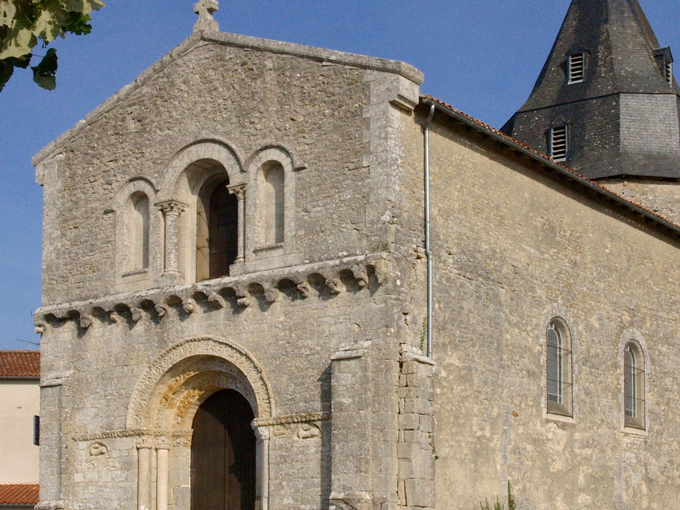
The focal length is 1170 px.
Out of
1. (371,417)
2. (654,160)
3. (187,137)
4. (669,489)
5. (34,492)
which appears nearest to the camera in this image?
(371,417)

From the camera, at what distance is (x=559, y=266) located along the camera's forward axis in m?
18.8

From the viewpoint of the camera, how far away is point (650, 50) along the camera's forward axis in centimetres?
2785

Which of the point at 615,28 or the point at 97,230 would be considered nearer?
the point at 97,230

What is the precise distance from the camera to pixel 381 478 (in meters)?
14.9

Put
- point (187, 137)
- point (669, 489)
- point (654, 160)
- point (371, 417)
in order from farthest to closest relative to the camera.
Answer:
point (654, 160) > point (669, 489) > point (187, 137) > point (371, 417)

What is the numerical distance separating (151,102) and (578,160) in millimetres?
11763

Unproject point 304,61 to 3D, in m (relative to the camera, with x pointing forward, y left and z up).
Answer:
(16.66, 0.51, 2.78)

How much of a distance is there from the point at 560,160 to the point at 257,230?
1230 centimetres

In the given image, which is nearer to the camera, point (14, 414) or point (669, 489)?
point (669, 489)

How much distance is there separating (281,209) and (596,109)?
1260cm

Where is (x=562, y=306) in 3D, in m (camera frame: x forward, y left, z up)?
(18.82, -3.61, -0.83)

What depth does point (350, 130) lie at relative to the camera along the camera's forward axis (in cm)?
1599

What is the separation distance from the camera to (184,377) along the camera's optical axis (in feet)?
57.1

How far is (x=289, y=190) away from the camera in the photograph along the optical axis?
648 inches

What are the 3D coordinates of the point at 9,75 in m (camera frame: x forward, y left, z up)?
(7.71, 2.15, 1.18)

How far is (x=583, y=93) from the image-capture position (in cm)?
2738

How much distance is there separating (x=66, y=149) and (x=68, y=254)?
181 centimetres

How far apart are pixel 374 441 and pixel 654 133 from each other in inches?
560

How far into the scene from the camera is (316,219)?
16118 millimetres

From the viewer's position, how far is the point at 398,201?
51.0 feet

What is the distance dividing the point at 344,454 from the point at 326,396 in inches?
35.7

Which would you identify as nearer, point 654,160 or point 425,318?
point 425,318
